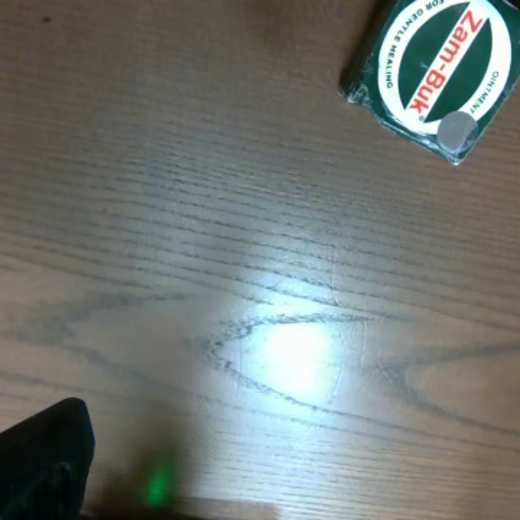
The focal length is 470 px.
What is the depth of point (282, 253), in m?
0.253
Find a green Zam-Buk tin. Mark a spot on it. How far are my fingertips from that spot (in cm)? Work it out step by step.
Where the fingertips would meet: pixel (309, 427), depth: about 9.5 cm
Green Zam-Buk tin: pixel (452, 48), depth: about 18.7 cm
Forward = object depth - fingertip depth = 18.7 - 9.5 = 9.2 cm
Right of the fingertips: about 5.6 cm
Down from the fingertips: about -11.9 cm
Straight-line distance = sqrt(forward^2 + right^2 + down^2) = sqrt(9.2^2 + 5.6^2 + (-11.9)^2) = 16.1 cm
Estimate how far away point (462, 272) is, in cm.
26.0
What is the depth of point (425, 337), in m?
0.279
